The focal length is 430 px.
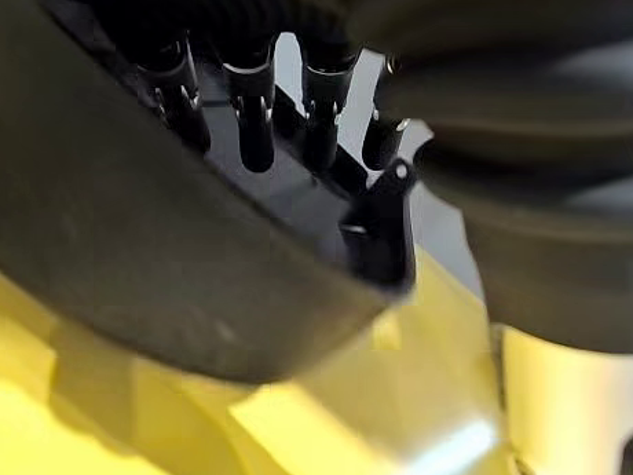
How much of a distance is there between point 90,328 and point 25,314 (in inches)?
1.05

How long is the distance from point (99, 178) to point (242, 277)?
3.7cm

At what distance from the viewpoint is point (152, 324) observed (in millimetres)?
113

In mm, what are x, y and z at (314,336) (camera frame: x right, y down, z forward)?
(-1, 27, 116)

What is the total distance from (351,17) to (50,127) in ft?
0.206

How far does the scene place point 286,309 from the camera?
107 millimetres

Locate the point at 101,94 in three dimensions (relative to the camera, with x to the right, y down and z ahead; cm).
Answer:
(-4.0, -2.7, 8.0)

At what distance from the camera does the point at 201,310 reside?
10.8 cm

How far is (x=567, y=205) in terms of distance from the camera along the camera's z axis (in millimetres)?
58

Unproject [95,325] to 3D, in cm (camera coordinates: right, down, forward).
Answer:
(-6.2, 2.5, 11.5)

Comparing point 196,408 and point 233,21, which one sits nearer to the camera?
point 233,21

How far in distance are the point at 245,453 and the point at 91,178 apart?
0.322 ft

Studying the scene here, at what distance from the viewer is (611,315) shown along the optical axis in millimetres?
65

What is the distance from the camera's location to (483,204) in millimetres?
66

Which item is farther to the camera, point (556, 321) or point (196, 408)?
point (196, 408)

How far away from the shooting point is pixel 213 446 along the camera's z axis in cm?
12.8

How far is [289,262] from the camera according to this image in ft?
0.311

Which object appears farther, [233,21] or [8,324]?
[8,324]

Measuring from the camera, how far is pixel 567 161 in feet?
0.195

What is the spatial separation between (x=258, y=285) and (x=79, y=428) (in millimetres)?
59
